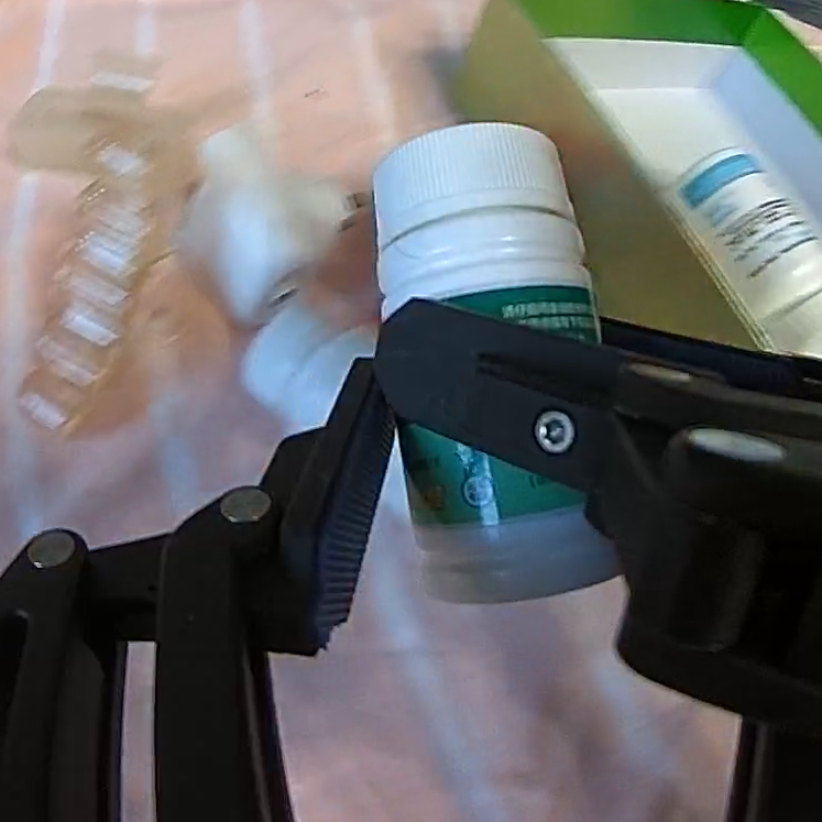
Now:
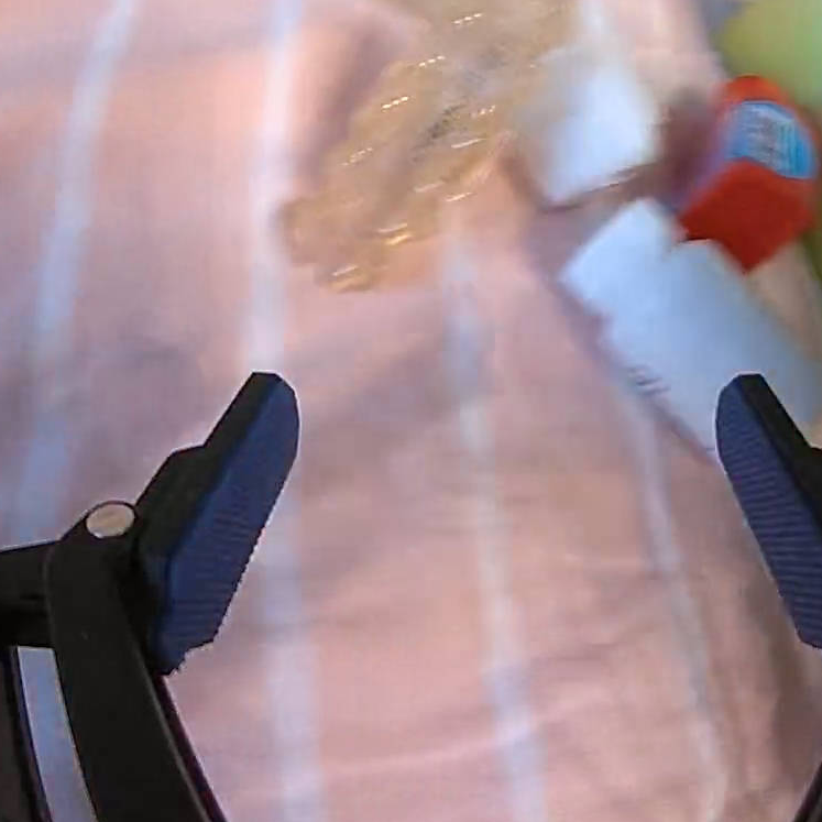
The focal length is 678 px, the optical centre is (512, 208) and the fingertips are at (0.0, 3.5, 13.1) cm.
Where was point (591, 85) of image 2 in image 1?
[229, 209]
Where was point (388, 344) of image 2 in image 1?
[112, 475]
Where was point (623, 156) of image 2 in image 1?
[267, 268]
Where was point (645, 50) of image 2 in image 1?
[363, 141]
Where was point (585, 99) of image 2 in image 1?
[226, 225]
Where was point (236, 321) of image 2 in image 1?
[1, 475]
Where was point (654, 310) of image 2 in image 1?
[316, 402]
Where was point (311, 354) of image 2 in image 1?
[57, 494]
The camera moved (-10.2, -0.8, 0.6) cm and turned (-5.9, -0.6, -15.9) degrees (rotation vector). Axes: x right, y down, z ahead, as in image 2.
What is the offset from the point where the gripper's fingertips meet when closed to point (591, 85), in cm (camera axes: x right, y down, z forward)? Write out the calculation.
In image 1: (229, 209)
Lens distortion: noticeable, but triangulation still works here
With the camera's turn undone = (229, 209) rotated by (5.9, 0.6, 15.9) degrees = (254, 63)
Shift in x = 254 - 591 = -337 px
Pixels from centre = 254 - 512 = -258 px
Depth = (focal length * move right - pixels from centre * move ahead) / shift = (678 * (-10.2) - (-258) * 0.6) / (-337) = (-6915.6 - (-154.8)) / (-337) = -6760.8 / (-337) = 20.1 cm
Right of the camera = (x - centre x) * depth / focal length = (591 - 512) * 20.1 / 678 = 2.3 cm
Down from the camera = (y - centre y) * depth / focal length = (85 - 208) * 20.1 / 678 = -3.6 cm
Offset = (right, down, depth) - fingertips = (2.3, -3.6, 20.1) - (0.0, 3.5, 13.1) = (2.3, -7.1, 7.0) cm
Would closing now pinch that exact spot? no
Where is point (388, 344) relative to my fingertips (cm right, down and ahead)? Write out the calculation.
In image 1: (112, 475)
Lens distortion: too large to triangulate
Estimated depth: about 16.7 cm
Right of the camera = (x - centre x) * depth / focal length = (388 - 512) * 16.7 / 678 = -3.1 cm
Down from the camera = (y - centre y) * depth / focal length = (344 - 208) * 16.7 / 678 = 3.3 cm
Offset = (right, down, depth) - fingertips = (-3.1, 3.3, 16.7) - (0.0, 3.5, 13.1) = (-3.1, -0.2, 3.6) cm
Would closing now pinch that exact spot? no
